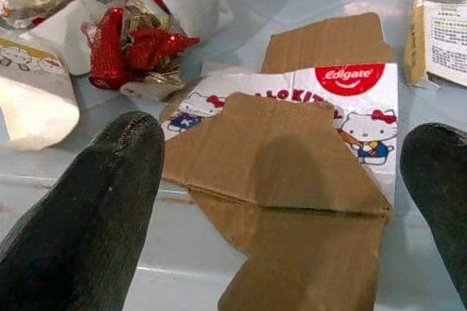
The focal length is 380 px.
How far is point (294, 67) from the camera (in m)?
0.213
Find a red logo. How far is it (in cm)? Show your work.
Position in the image: (354, 79)
Endpoints: (319, 82), (379, 79)
Size in pixels = √((379 − 319)² + (82 − 79)²) = 60 px
Physical size ≈ 3.0 cm
Depth = focal length × physical size ÷ size in pixels = 380 × 3.0 ÷ 60 = 19.0 cm
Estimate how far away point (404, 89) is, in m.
0.215
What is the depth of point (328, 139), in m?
0.163
